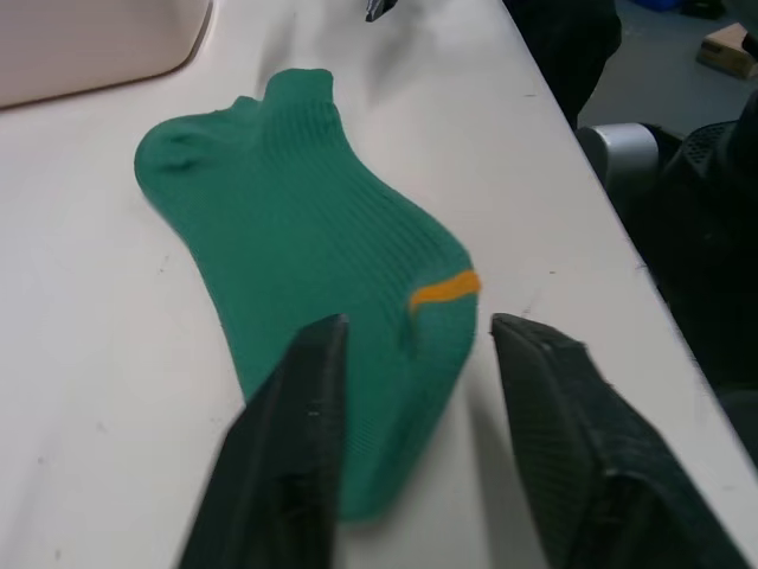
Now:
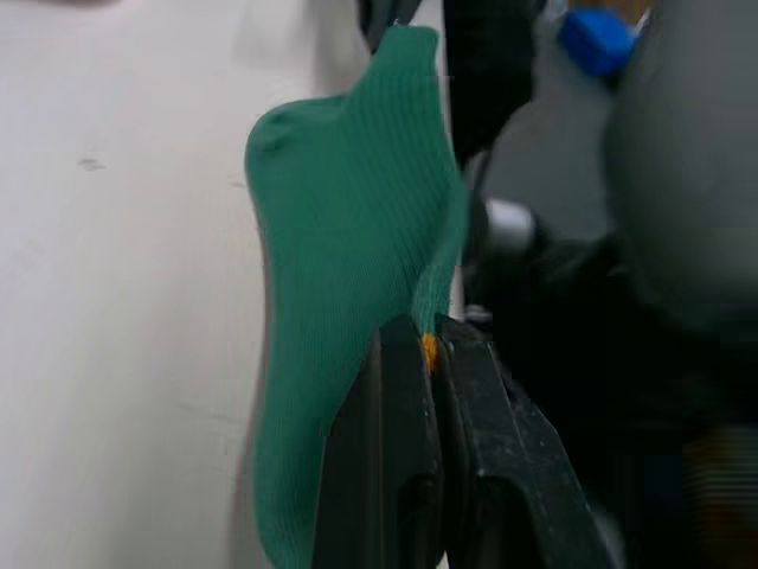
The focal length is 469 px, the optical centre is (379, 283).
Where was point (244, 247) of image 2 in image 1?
hidden
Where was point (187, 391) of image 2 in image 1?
hidden
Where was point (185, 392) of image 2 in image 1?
hidden
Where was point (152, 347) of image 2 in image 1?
hidden
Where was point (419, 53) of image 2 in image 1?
moved
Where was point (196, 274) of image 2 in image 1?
hidden
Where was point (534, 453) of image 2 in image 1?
on the gripper
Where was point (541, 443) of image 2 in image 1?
on the gripper
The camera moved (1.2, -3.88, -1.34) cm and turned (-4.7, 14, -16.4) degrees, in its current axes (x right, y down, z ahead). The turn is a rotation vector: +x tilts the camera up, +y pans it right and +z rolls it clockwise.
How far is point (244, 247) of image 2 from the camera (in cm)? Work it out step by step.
Same point in image 1: hidden, so can't triangulate
Depth by eye: about 19.4 cm
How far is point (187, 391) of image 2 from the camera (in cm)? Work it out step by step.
Same point in image 1: hidden, so can't triangulate
Depth by eye: about 15.6 cm
